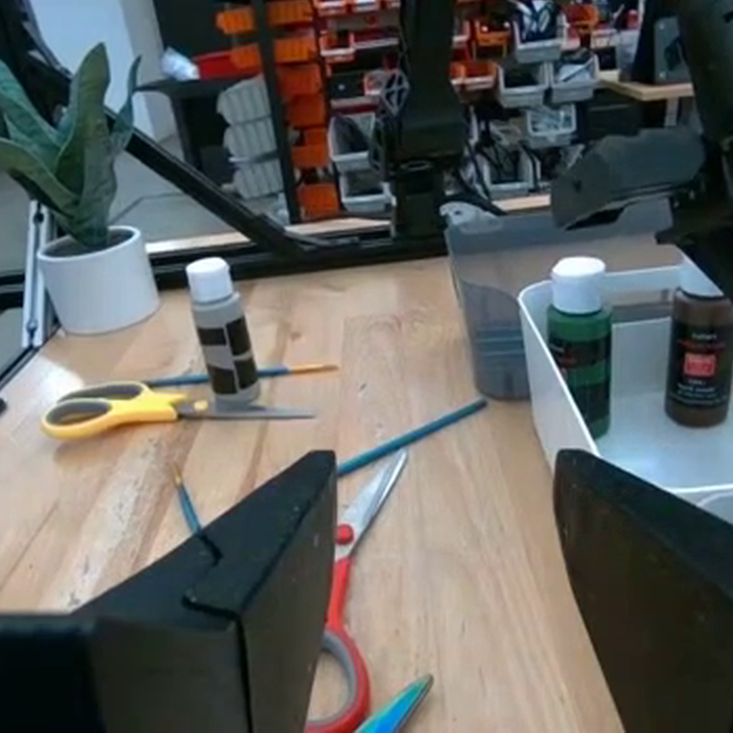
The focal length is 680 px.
Gripper's leading side when heading for the white cap near x=576, y=273, camera view: right or left?
=> right
If the white cap near x=576, y=273 and the yellow scissors swapped places, would the white cap near x=576, y=273 end up farther left in the picture?
=> yes
If the left and right halves of the photo were swapped, would the yellow scissors end up in the left half?
=> no
